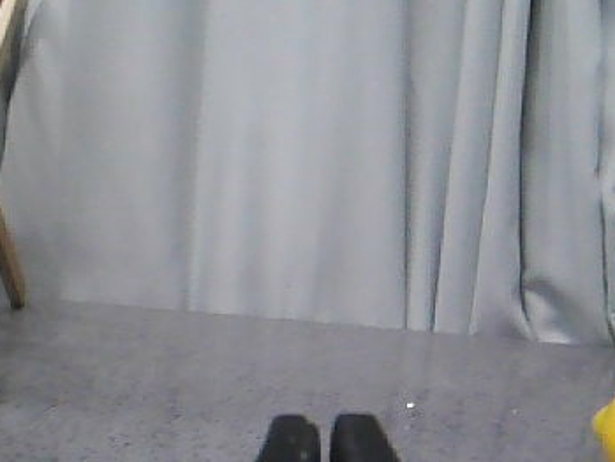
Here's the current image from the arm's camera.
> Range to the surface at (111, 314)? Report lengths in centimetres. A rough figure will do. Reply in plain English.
The surface at (111, 314) lies at roughly 75 centimetres from the camera.
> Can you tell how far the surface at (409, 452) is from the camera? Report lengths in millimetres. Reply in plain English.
The camera sees the surface at (409, 452) at a depth of 506 millimetres.
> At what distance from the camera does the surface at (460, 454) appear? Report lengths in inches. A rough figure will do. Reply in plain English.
Along the camera's viewing axis, the surface at (460, 454) is 20 inches out.
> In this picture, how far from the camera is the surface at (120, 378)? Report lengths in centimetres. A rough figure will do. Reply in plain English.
The camera sees the surface at (120, 378) at a depth of 59 centimetres.
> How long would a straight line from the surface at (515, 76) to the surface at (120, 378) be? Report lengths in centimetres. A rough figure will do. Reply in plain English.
The surface at (515, 76) and the surface at (120, 378) are 40 centimetres apart.
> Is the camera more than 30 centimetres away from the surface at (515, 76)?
yes
